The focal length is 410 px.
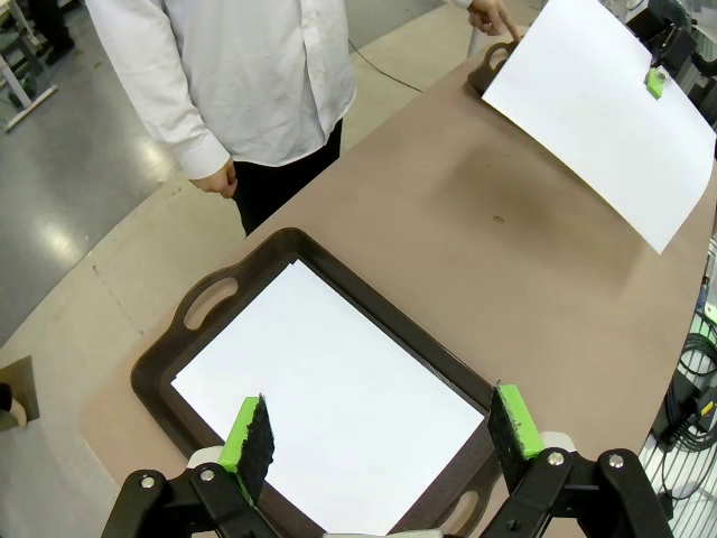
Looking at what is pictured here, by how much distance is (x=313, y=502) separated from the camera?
38.8 centimetres

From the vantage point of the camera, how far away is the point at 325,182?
56.9 cm

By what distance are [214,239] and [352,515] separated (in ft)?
4.23

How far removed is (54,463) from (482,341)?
155.0 cm

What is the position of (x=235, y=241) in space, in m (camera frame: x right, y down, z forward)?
(-0.455, -0.122, 1.486)

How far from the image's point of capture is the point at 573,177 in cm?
58.8

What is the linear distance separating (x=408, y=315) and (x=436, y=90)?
0.42 metres

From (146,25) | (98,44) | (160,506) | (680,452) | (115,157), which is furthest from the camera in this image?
(98,44)

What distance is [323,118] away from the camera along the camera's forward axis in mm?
663

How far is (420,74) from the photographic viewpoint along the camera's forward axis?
1.93 meters

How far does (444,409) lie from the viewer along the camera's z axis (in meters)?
0.43

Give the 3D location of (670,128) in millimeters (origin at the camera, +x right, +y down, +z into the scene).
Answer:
(366, -169, 347)

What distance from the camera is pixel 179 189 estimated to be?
1.59 metres

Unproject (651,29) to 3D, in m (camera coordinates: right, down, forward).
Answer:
(0.374, -0.309, 0.344)

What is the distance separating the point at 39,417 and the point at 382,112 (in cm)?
199.5

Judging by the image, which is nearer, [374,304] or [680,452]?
[374,304]

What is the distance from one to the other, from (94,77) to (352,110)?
1678 mm

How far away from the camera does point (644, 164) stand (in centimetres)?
37.2

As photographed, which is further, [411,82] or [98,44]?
[98,44]

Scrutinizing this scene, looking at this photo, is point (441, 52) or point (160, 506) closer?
point (160, 506)

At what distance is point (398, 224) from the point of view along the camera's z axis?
54.0 centimetres

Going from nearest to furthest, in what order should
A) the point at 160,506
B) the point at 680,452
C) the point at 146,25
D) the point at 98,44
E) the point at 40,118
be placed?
the point at 160,506
the point at 146,25
the point at 680,452
the point at 40,118
the point at 98,44

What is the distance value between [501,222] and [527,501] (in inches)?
20.33
